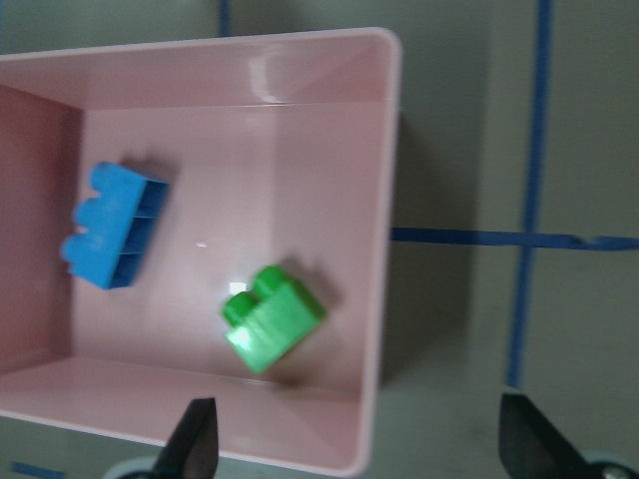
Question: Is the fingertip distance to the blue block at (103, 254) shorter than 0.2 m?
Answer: no

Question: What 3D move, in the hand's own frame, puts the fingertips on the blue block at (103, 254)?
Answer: left by 0.186 m, up by 0.025 m and forward by 0.207 m

